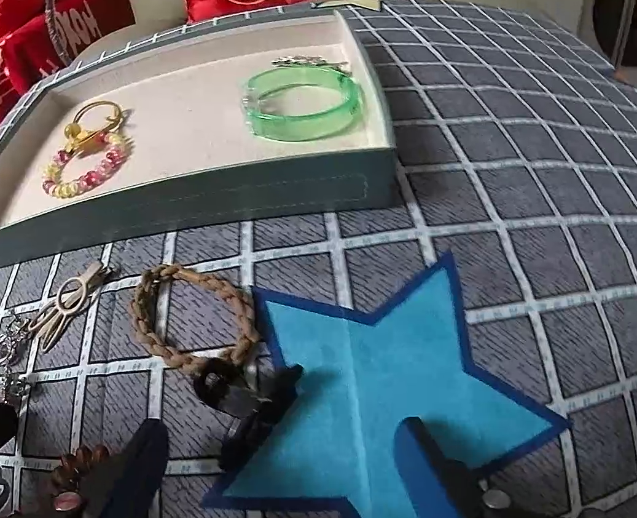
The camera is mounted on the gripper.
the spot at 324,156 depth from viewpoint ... 14.9 cm
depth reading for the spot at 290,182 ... 16.0 cm
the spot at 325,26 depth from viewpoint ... 28.1 cm
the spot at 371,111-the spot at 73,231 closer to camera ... the spot at 73,231
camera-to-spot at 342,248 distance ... 16.5 cm
